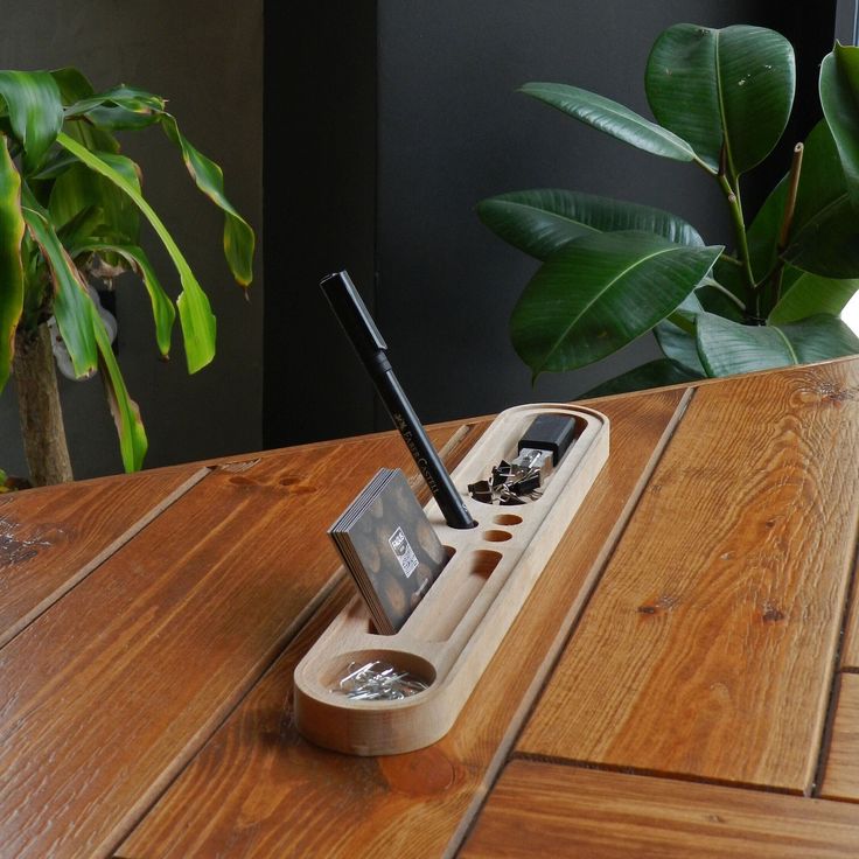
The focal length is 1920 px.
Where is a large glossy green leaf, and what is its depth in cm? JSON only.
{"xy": [190, 286], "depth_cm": 153.5}
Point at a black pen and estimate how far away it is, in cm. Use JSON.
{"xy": [395, 395], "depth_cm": 91.1}
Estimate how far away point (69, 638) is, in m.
0.846
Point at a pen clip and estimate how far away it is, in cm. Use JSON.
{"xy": [353, 311], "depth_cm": 89.6}
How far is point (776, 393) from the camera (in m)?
1.166
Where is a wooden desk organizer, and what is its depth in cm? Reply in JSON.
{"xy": [452, 600], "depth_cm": 85.8}
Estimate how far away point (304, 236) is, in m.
2.111
